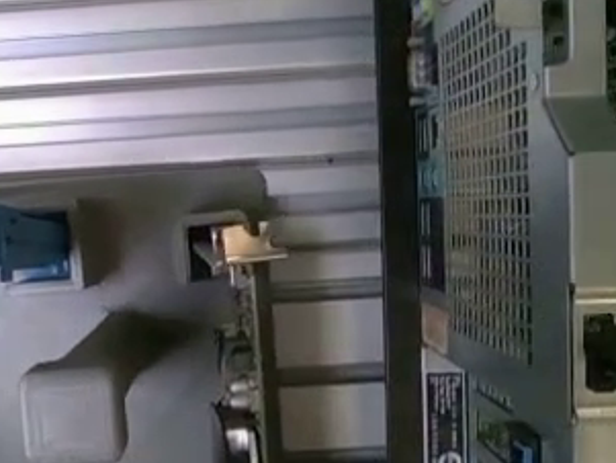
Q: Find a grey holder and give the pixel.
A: 78,416
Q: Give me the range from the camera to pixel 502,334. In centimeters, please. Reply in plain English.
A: Looking through the camera, pixel 502,334 is about 26.2 centimeters away.
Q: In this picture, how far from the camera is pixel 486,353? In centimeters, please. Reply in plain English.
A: The distance between the camera and pixel 486,353 comes out to 27.8 centimeters.
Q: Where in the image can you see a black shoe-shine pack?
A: I can't answer that: there isn't a black shoe-shine pack in the photo.
